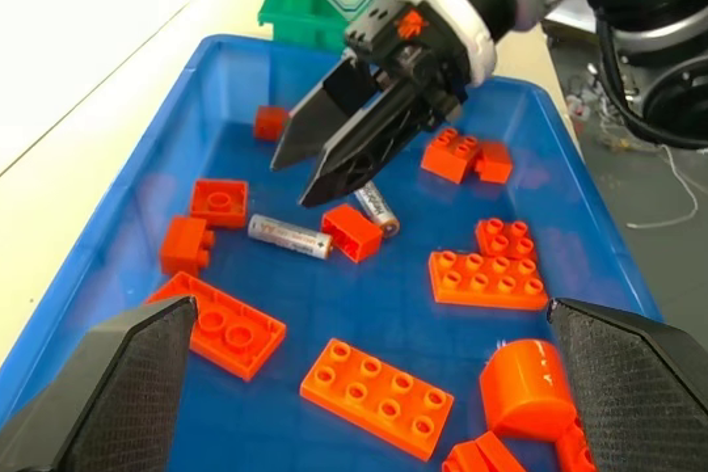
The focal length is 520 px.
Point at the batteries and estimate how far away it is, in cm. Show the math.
Pixel: (291, 235)
Edges: (248, 224), (329, 248)
Apparent size = √((329 − 248)² + (248 − 224)²) = 84 px
True size ≈ 4.5 cm
Depth = focal length × true size ÷ apparent size = 520 × 4.5 ÷ 84 = 27.9 cm
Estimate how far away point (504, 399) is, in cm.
20.8
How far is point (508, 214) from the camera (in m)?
0.326
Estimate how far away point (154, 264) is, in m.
0.247
